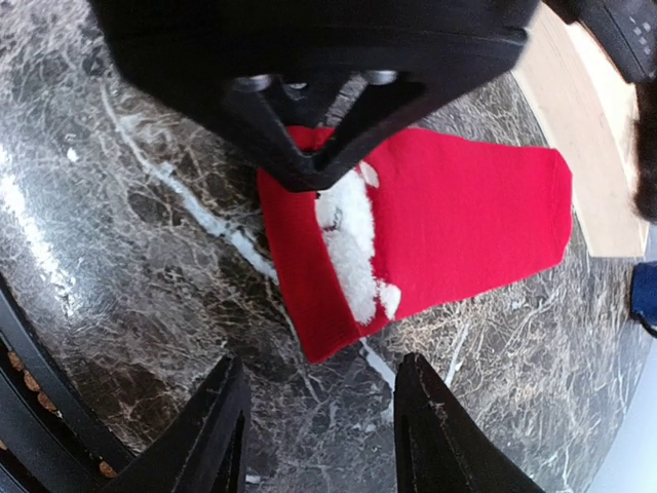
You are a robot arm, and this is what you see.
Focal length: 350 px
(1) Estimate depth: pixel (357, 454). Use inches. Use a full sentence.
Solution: The distance from the camera to pixel (357, 454) is 5.4 inches.
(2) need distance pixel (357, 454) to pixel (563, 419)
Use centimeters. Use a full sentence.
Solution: Between pixel (357, 454) and pixel (563, 419), the distance is 22.8 centimeters.
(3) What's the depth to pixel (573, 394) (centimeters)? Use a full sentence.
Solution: The distance between the lens and pixel (573, 394) is 24.0 centimeters.
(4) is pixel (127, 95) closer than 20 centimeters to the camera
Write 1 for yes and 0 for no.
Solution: 1
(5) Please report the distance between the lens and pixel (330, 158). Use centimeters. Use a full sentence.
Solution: The z-distance from the camera to pixel (330, 158) is 9.5 centimeters.
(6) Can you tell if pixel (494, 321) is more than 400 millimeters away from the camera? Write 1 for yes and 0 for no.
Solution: 0
